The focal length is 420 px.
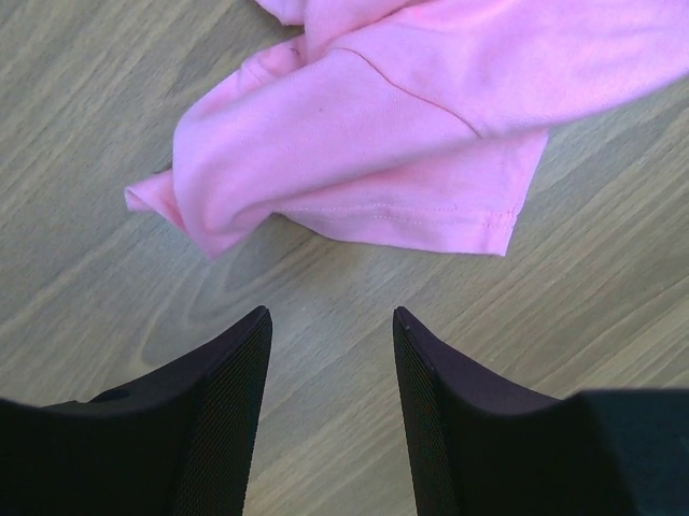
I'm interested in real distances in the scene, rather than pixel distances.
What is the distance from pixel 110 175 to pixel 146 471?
0.517 ft

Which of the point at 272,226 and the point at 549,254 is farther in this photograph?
the point at 549,254

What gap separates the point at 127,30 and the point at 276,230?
99 millimetres

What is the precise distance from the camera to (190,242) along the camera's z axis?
194mm

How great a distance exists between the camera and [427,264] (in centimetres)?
21.0

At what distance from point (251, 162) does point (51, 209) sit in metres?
0.10

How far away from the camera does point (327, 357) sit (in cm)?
22.0

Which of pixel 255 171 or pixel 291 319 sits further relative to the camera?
pixel 291 319

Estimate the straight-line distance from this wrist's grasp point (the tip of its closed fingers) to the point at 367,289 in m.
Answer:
0.06

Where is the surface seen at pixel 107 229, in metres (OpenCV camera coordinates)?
(-0.108, -0.016, 0.188)

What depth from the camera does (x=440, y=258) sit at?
21.0 cm

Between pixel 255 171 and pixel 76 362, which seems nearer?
pixel 255 171

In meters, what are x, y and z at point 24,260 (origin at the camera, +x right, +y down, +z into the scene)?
(-0.146, -0.002, 0.188)

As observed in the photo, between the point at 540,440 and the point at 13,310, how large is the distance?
23.2 centimetres

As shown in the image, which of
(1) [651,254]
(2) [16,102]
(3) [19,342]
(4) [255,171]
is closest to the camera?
(4) [255,171]

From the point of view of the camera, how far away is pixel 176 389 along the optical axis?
3.04 inches

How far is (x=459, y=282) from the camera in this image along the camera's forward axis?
215 mm

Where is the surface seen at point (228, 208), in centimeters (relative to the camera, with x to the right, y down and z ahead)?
(-4.3, -2.0, 15.1)

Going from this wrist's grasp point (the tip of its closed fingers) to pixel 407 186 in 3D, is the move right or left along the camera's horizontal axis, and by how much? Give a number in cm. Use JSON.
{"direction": "right", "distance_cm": 3.2}

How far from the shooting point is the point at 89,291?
19.6 cm

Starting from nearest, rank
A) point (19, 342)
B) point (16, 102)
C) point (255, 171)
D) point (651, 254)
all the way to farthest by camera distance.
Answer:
point (255, 171) → point (16, 102) → point (19, 342) → point (651, 254)

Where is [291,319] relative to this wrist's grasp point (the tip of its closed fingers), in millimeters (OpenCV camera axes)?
(-22, 12, 62)

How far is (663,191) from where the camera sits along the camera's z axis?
21.3 centimetres

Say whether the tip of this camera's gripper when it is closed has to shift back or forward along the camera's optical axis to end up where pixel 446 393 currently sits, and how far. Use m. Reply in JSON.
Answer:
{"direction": "back", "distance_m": 0.075}

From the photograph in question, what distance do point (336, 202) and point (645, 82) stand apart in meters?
0.14

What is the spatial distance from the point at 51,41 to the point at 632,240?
11.09 inches

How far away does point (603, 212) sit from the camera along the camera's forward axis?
212 millimetres
